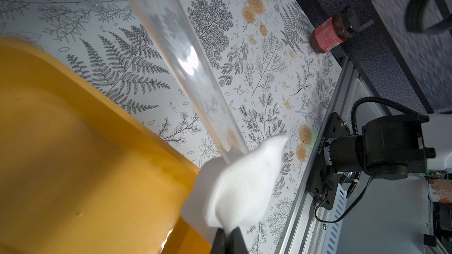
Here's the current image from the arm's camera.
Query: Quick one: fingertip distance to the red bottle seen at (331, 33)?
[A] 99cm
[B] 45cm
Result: [B] 45cm
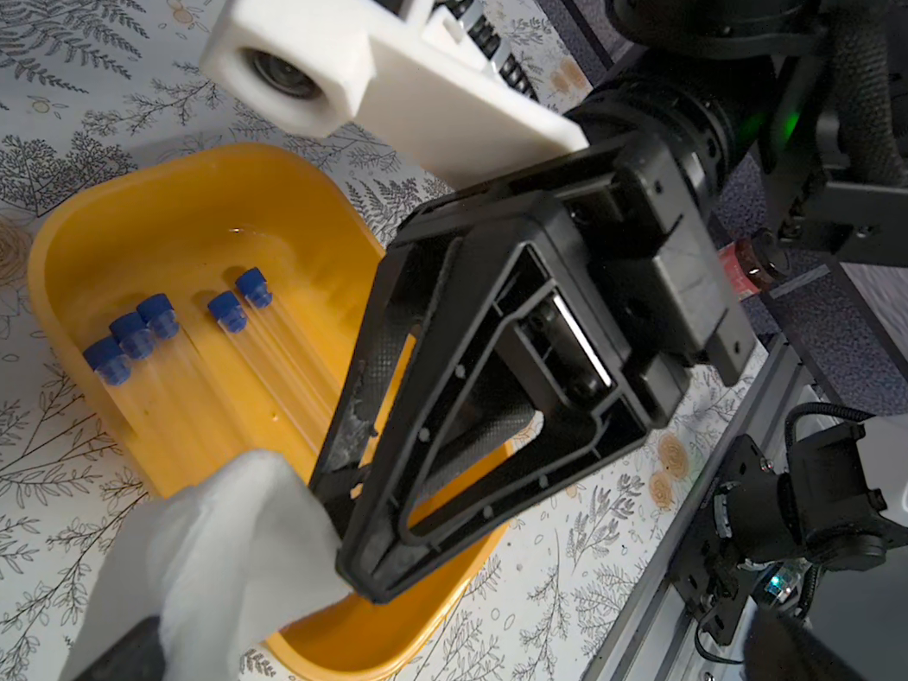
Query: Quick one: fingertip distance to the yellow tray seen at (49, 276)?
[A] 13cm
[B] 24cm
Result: [B] 24cm
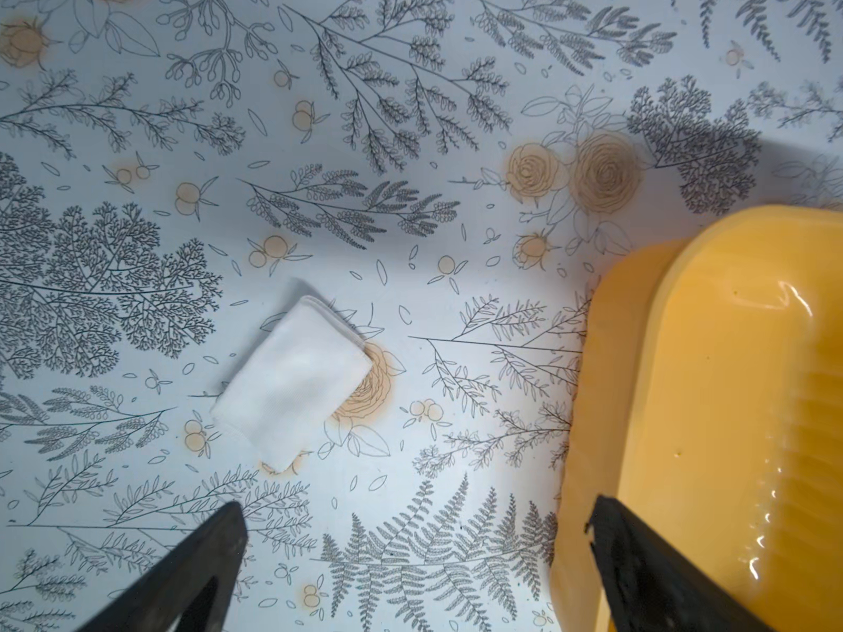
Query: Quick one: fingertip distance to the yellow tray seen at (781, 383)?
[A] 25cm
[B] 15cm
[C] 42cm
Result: [A] 25cm
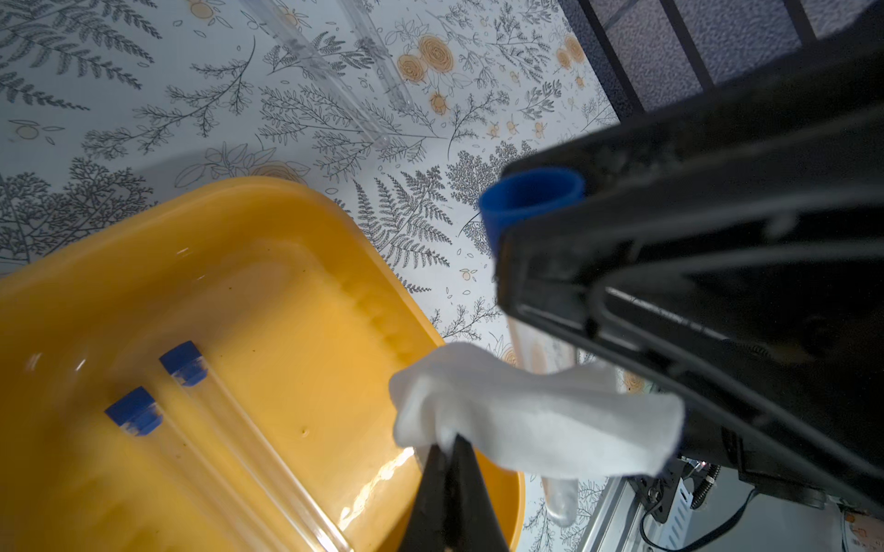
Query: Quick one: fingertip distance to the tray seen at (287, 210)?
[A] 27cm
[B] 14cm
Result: [B] 14cm
